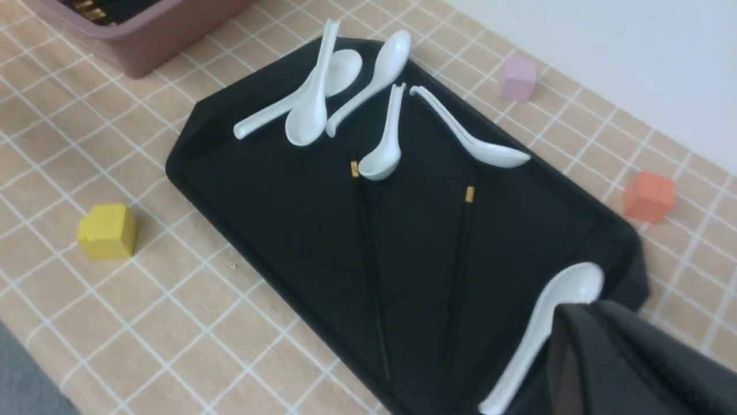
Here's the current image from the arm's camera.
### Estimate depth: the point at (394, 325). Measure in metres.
0.444 m.

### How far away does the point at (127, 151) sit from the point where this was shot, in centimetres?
51.7 cm.

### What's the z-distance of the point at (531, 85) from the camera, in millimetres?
590 mm.

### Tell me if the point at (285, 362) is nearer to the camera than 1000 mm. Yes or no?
Yes.

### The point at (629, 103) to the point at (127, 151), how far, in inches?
22.0 in.

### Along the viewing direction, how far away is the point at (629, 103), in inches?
24.3 in.

